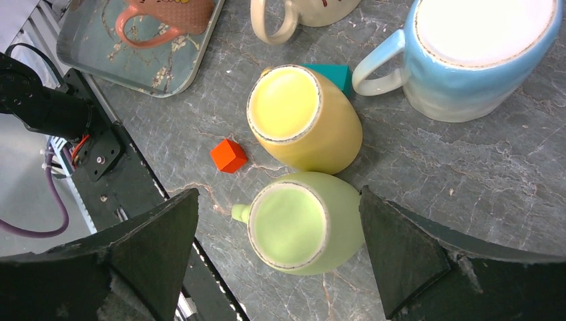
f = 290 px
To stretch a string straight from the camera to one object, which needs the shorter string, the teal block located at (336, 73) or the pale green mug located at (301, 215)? the pale green mug
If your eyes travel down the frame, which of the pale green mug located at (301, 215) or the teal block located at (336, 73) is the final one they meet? the pale green mug
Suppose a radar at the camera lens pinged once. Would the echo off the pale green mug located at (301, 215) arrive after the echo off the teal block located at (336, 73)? no
